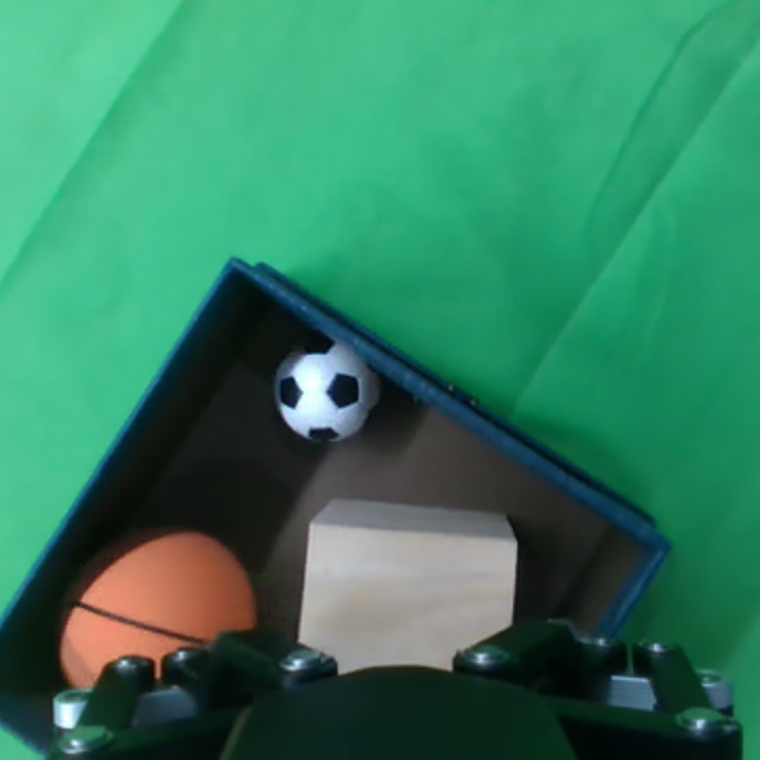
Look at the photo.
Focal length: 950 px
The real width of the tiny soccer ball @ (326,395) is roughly 33 mm.
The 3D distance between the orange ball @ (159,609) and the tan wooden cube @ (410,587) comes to 75 mm.
